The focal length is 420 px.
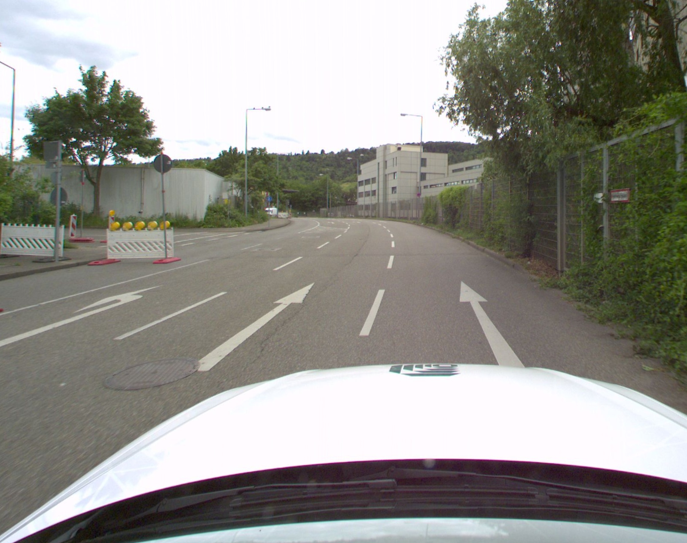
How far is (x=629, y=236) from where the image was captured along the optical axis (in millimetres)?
5602

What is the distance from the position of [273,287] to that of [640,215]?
6.59 meters

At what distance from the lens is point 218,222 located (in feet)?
117

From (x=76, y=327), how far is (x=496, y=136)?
9.53 meters

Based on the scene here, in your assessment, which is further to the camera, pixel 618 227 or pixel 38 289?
pixel 38 289

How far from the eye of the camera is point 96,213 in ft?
113

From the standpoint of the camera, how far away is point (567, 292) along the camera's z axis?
22.2 feet

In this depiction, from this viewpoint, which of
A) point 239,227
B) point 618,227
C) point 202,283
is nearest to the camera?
point 618,227

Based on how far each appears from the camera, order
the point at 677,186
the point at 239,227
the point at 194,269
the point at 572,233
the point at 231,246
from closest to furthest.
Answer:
the point at 677,186, the point at 572,233, the point at 194,269, the point at 231,246, the point at 239,227

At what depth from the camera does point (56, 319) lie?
278 inches

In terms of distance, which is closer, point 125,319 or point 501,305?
point 501,305

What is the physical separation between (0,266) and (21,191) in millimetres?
4933

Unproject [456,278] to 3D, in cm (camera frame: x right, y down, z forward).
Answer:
(249, 16, 887)

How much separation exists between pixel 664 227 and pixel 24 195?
1922 centimetres

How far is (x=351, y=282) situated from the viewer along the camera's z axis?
9049 millimetres

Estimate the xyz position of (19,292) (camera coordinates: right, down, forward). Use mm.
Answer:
(-6228, 305, 9715)

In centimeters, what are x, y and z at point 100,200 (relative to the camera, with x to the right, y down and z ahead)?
(-1814, -567, 3551)

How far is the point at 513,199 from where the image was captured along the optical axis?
483 inches

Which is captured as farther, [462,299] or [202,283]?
[202,283]

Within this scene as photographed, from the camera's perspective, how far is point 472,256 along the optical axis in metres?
12.9

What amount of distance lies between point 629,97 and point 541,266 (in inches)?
191

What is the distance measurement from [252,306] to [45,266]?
9.55 meters

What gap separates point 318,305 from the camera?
7.09 m
